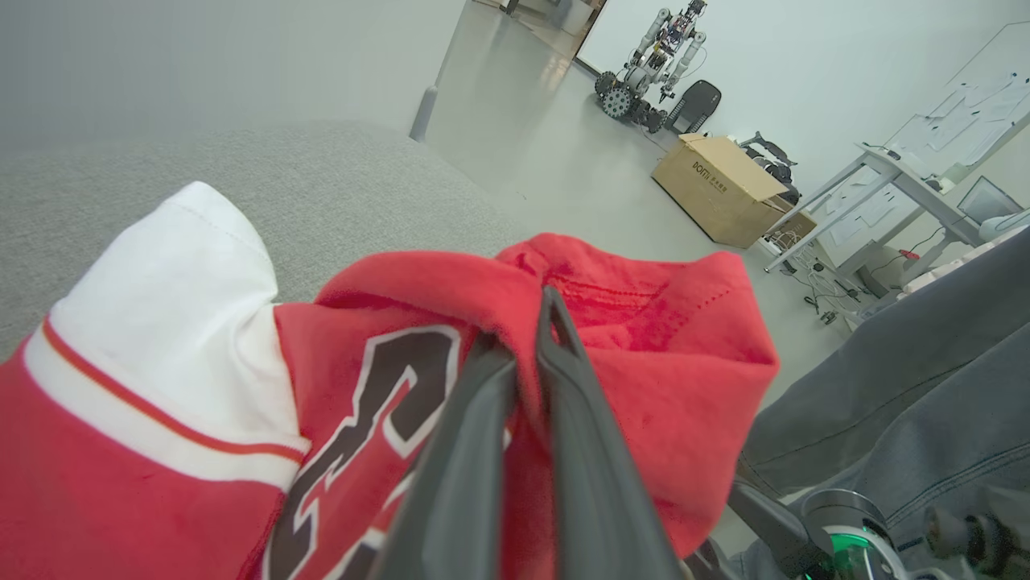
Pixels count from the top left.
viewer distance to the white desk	1.86 meters
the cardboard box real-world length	0.67 meters
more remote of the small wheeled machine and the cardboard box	the small wheeled machine
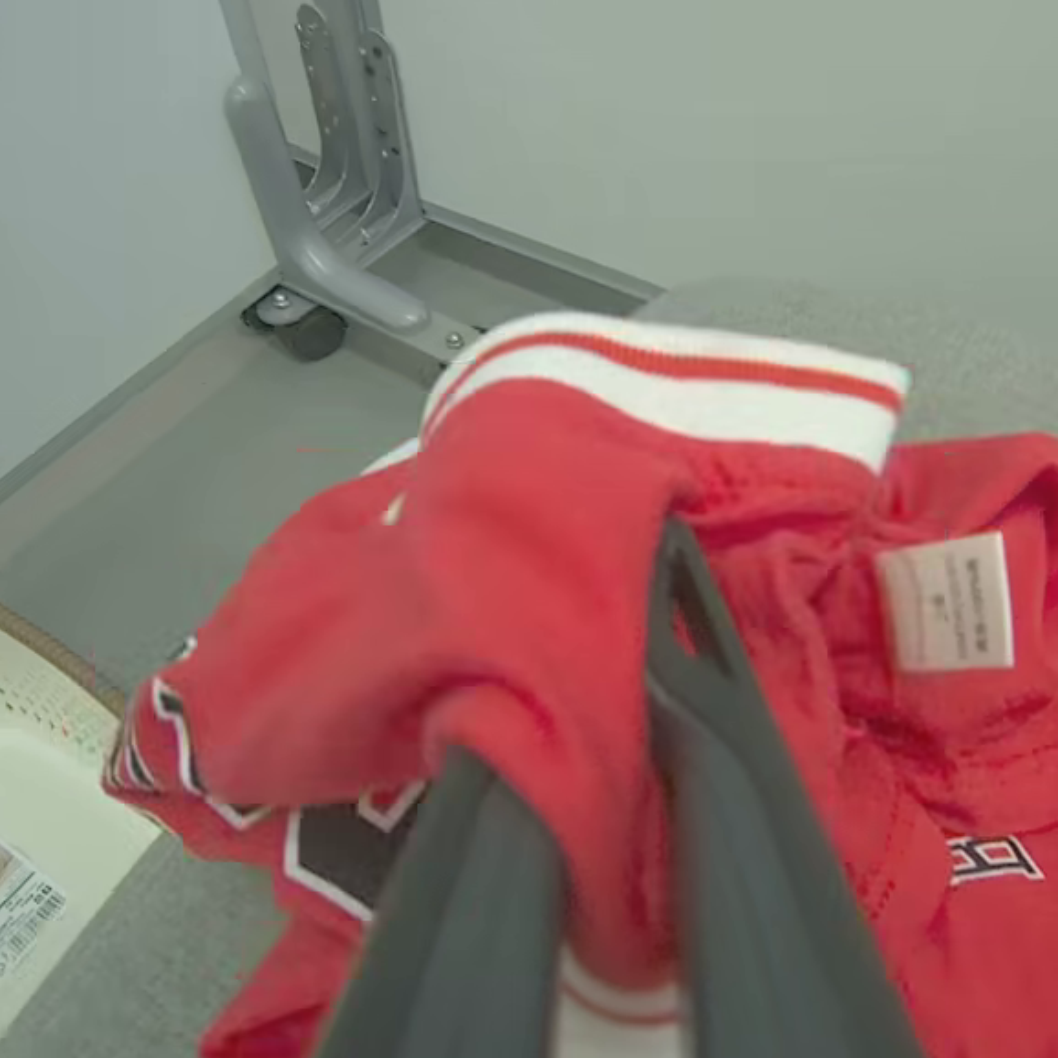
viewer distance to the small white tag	0.19 meters
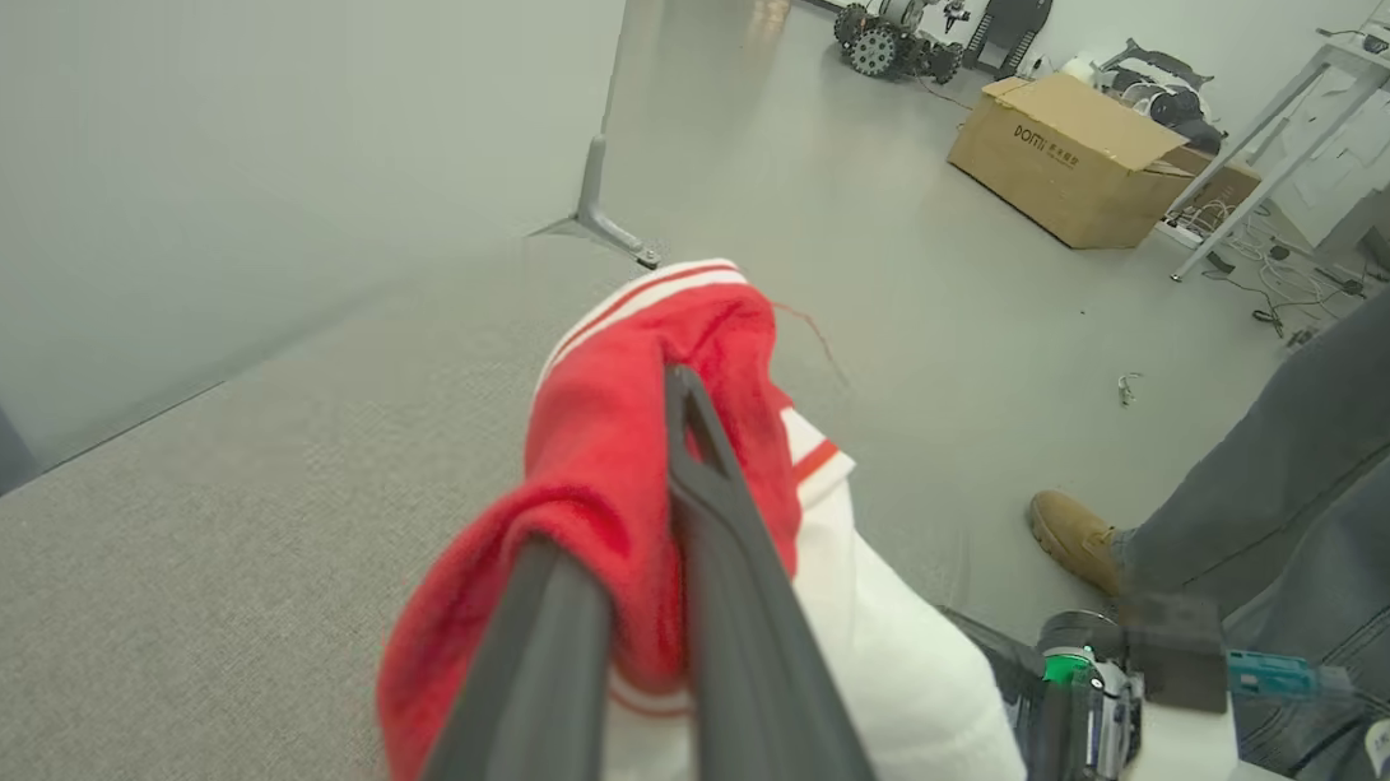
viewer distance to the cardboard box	1.86 meters
